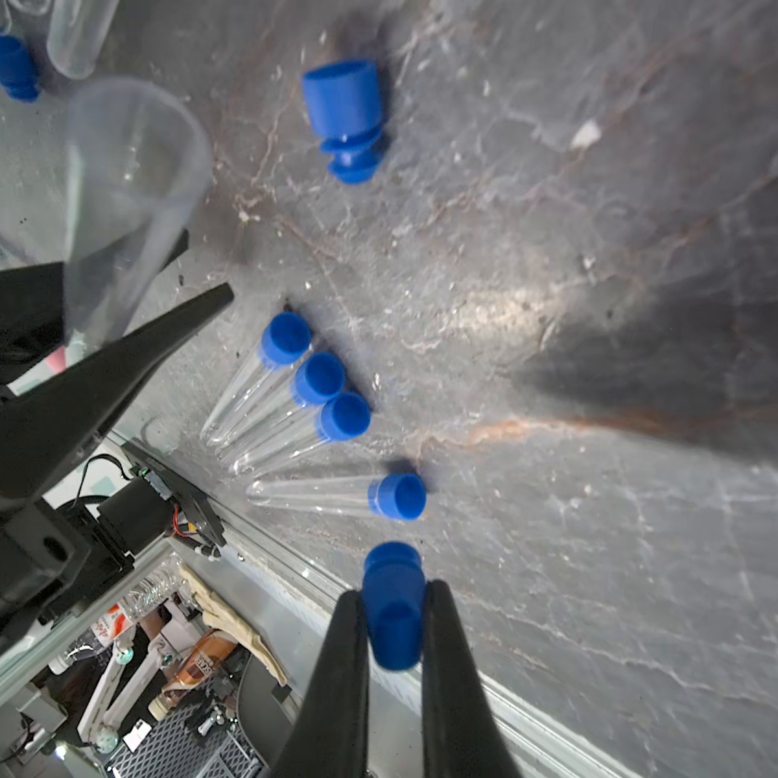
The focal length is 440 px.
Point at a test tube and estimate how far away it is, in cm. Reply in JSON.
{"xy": [344, 495], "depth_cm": 21.0}
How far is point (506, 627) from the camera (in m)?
0.178
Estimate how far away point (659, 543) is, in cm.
10.9
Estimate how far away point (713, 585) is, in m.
0.105
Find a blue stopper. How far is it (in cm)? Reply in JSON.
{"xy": [340, 87], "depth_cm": 8.4}
